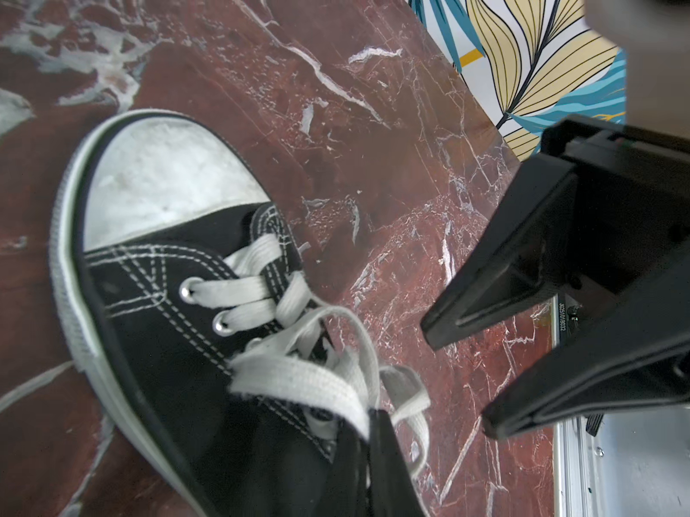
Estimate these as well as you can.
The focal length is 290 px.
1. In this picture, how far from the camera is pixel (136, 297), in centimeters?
10.8 centimeters.
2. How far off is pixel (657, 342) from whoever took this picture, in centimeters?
6.5 centimeters.
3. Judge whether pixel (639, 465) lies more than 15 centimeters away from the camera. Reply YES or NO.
YES.
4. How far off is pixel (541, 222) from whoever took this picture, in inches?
4.0 inches.
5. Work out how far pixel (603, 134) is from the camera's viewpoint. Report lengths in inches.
4.1 inches.
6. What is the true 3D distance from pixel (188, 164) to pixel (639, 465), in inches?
23.2 inches.
